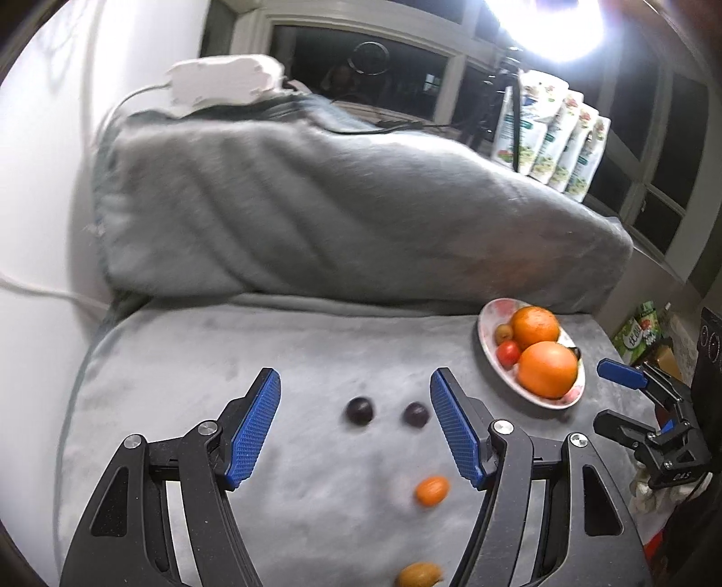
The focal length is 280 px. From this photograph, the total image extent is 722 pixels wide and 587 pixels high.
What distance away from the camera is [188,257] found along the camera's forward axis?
0.805 ft

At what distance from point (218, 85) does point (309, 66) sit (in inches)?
63.82

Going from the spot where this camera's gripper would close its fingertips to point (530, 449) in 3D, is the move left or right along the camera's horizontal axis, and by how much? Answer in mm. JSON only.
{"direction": "right", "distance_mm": 51}

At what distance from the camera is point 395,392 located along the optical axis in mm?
252

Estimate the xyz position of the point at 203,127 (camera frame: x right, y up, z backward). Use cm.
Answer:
(-13.6, 15.4, -18.4)

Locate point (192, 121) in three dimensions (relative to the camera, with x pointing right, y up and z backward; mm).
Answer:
(-161, 175, -195)

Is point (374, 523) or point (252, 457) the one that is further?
point (374, 523)

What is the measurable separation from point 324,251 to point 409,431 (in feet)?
0.607

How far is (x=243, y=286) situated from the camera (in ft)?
0.940

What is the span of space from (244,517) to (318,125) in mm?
312

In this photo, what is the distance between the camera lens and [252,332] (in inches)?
10.71

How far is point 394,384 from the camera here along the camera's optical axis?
258 millimetres

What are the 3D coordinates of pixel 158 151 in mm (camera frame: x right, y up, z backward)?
(-179, 135, -177)

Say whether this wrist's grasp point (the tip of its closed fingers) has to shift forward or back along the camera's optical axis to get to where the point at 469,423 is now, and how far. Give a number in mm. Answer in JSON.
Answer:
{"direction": "back", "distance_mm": 53}

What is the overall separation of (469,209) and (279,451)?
0.275m

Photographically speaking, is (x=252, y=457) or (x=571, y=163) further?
(x=571, y=163)

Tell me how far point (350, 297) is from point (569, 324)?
1.308ft

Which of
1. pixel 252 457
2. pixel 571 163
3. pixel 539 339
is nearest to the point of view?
pixel 252 457

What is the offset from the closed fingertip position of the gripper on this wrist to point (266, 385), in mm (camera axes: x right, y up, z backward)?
(-35, 1, 27)

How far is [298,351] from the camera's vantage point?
26.7 cm

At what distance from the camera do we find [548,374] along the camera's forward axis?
23.3 cm

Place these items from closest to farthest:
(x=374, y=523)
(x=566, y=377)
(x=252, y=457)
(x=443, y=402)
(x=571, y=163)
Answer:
(x=252, y=457)
(x=443, y=402)
(x=374, y=523)
(x=566, y=377)
(x=571, y=163)

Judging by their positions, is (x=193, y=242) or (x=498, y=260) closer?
(x=193, y=242)

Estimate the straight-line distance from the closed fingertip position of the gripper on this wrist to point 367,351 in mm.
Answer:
154

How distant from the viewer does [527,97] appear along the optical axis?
0.337m

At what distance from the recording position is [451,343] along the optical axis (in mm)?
311

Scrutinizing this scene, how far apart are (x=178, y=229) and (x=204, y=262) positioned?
4.6 centimetres
